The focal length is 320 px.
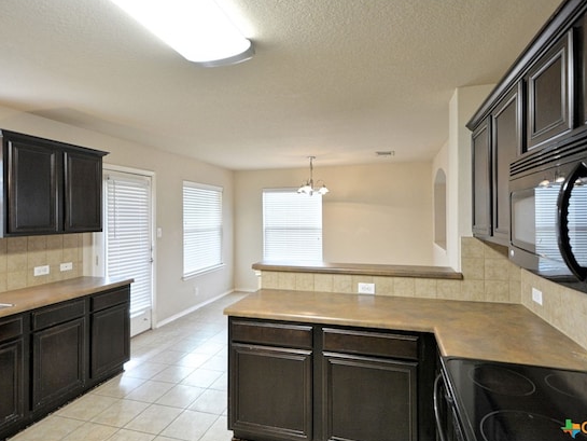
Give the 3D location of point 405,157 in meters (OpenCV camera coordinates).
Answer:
(1.90, -1.06, 5.38)

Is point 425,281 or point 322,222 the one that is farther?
point 322,222

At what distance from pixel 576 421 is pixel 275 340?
5.14 feet

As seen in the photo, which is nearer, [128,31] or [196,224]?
[128,31]

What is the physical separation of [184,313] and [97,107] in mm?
3471

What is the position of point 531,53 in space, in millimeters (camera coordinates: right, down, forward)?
(983, -688, 1288)

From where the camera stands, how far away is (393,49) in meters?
1.88

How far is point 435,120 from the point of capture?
3284mm

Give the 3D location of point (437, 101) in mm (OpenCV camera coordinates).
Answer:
(1256, -1028, 2752)

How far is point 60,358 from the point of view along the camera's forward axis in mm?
2781

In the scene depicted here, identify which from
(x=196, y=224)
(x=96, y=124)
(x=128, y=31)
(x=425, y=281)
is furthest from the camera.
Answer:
(x=196, y=224)

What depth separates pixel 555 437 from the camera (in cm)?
98

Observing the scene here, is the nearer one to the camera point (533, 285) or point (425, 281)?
point (533, 285)

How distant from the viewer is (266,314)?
218 centimetres

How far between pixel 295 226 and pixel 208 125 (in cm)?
341

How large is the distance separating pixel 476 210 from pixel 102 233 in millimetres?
3892

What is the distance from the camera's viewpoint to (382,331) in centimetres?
196

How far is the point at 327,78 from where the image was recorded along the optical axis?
7.54 feet

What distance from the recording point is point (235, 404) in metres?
2.28

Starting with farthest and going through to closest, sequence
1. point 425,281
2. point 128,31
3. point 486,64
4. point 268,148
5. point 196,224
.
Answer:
point 196,224 → point 268,148 → point 425,281 → point 486,64 → point 128,31

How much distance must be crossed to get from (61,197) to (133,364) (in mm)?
1886

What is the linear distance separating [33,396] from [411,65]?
12.0ft

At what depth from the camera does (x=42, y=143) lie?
2.89 metres
